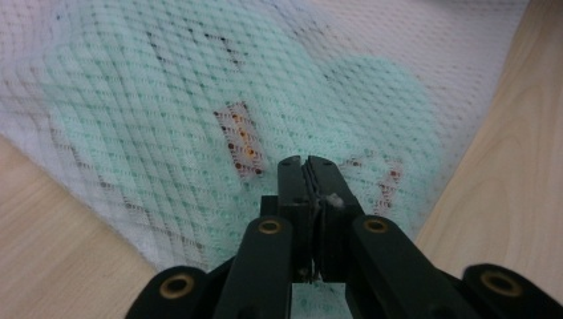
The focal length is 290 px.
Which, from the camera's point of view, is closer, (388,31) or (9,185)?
(9,185)

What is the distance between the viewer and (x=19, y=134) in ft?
0.389

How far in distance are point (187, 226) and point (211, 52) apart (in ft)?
0.287

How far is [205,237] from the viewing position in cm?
9.5

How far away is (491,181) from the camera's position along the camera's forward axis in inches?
5.48

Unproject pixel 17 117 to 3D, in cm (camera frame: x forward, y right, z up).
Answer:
(11.4, -10.5, 1.7)

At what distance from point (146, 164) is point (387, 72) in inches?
5.23

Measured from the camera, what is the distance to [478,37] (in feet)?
0.602

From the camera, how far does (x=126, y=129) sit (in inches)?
4.08

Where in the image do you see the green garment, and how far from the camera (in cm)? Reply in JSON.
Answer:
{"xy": [166, 100], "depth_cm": 11.9}

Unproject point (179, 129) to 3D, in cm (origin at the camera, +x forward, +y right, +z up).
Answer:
(10.4, -3.7, 1.1)

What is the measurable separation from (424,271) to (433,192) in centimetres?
9.2

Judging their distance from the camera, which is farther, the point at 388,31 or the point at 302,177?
the point at 388,31

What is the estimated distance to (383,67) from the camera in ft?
0.536

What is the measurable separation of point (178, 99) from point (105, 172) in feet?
0.143

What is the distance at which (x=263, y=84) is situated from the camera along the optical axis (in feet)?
0.454

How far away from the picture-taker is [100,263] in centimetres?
11.2

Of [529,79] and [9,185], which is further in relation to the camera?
[529,79]
